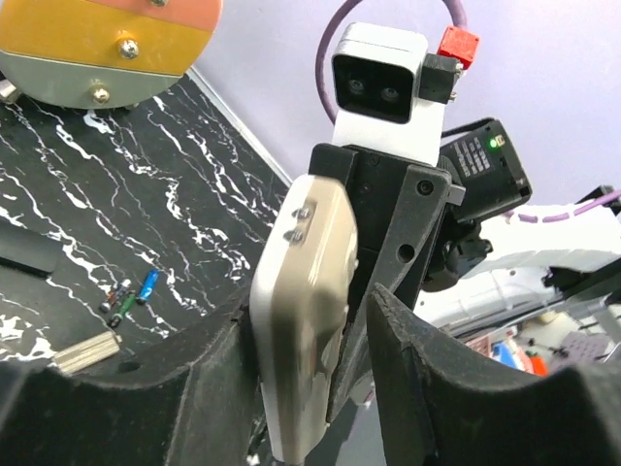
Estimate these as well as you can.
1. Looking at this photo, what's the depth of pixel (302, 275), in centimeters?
10.3 centimeters
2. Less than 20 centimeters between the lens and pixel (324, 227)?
yes
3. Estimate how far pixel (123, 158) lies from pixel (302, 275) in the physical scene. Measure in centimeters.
53.1 centimeters
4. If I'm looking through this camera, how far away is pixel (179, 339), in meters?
0.091 meters
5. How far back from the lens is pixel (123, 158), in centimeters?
56.1 centimeters
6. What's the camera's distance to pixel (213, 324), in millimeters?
101 millimeters
